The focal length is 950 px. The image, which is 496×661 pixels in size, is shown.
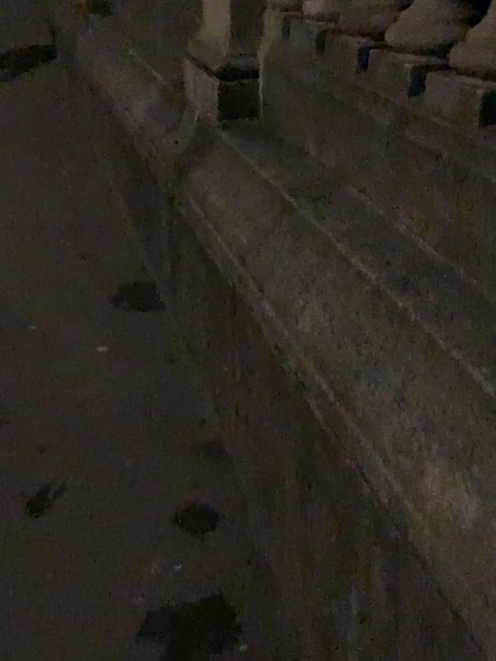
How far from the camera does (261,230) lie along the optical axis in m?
1.88

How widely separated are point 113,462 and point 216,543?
0.38 metres

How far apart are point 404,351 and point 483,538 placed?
0.36 metres

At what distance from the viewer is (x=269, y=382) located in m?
1.71

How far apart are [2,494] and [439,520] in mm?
1326

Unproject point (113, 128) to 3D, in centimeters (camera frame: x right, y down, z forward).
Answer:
(-56, -85, 396)

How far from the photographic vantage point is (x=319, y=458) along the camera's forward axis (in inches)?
59.4

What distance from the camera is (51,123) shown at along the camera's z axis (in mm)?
4781

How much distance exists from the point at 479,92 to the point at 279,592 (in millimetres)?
962

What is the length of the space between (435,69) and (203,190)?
0.83 meters

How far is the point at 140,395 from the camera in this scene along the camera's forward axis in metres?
2.51

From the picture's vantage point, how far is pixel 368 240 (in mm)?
1617

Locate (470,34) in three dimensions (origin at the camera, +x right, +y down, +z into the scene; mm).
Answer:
(354, -471, 1527)

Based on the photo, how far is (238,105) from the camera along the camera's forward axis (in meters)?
2.38

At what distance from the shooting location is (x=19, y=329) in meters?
2.87

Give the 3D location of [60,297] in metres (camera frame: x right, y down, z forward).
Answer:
(-0.61, -0.11, 3.05)

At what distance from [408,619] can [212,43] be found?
1.69m

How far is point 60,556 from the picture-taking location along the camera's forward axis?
6.42ft
